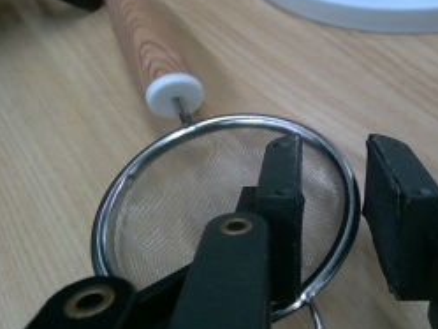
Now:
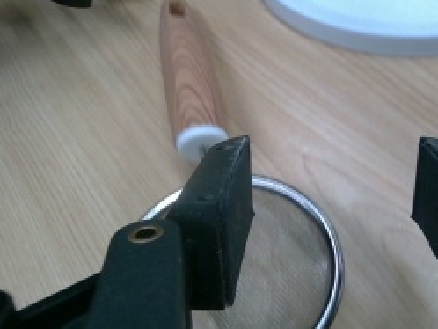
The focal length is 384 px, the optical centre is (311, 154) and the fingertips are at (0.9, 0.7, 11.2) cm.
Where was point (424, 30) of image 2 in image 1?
[428, 2]
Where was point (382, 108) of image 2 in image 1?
[381, 92]
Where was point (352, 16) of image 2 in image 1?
out of view
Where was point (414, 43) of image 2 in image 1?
[415, 17]
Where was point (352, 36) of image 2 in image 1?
[344, 11]
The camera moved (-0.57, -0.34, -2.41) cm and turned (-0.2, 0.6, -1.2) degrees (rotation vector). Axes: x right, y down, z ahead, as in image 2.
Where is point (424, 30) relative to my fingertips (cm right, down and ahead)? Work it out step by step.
In image 1: (428, 2)
Lens distortion: small
Corrected for the turn = (428, 2) rotated by (0.2, -0.6, 1.2) degrees = (427, 3)
Disparity in y = 3 - 30 = -27 px
Pixels from centre = 3 - 154 = -151 px
Depth = (focal length × move down - pixels from centre × move ahead) / disparity = (384 × (-0.34) - (-151) × (-2.41)) / (-27) = (-130.56 - 363.91) / (-27) = -494.47 / (-27) = 18.3 cm
Right of the camera = (x - centre x) × depth / focal length = (424 - 311) × 18.3 / 384 = 5.4 cm
Down from the camera = (y - centre y) × depth / focal length = (30 - 154) × 18.3 / 384 = -5.9 cm
Offset = (right, down, depth) - fingertips = (5.4, -5.9, 18.3) - (0.9, 0.7, 11.2) = (4.5, -6.6, 7.1) cm
If I closed now, would that point be between the fingertips? no
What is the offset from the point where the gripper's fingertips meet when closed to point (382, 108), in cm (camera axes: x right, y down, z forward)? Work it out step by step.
In image 1: (381, 92)
Lens distortion: small
Corrected for the turn = (381, 92) rotated by (0.2, -0.6, 1.2) degrees = (378, 92)
Disparity in y = 92 - 108 = -16 px
Pixels from centre = 92 - 154 = -62 px
Depth = (focal length × move down - pixels from centre × move ahead) / disparity = (384 × (-0.34) - (-62) × (-2.41)) / (-16) = (-130.56 - 149.42) / (-16) = -279.98 / (-16) = 17.5 cm
Right of the camera = (x - centre x) × depth / focal length = (382 - 311) × 17.5 / 384 = 3.2 cm
Down from the camera = (y - centre y) × depth / focal length = (108 - 154) × 17.5 / 384 = -2.1 cm
Offset = (right, down, depth) - fingertips = (3.2, -2.1, 17.5) - (0.9, 0.7, 11.2) = (2.3, -2.8, 6.3) cm
If I closed now, would that point be between the fingertips? no
